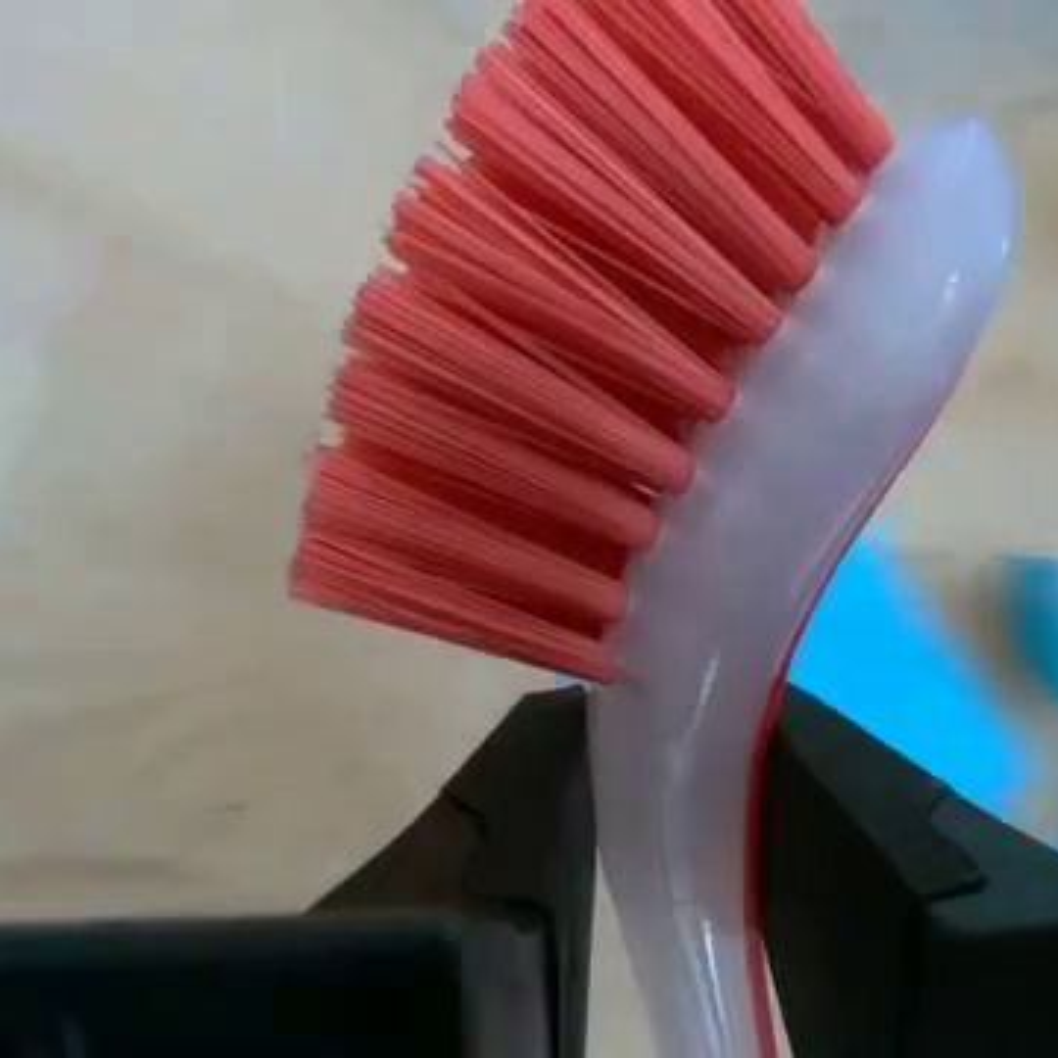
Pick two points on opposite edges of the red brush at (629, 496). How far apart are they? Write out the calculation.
True span ≈ 4.2 cm
Edge pixels: (334, 408), (835, 559)
Span in pixels = √((835 − 334)² + (559 − 408)²) = 523 px
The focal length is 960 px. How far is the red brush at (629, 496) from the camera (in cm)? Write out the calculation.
Depth = focal length × true span ÷ span in pixels = 960 × 4.2 ÷ 523 = 7.7 cm
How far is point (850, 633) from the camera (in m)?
0.195
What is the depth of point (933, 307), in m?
0.072
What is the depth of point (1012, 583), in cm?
23.9
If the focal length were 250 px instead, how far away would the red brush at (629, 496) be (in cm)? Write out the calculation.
Depth = focal length × true span ÷ span in pixels = 250 × 4.2 ÷ 523 = 2.0 cm
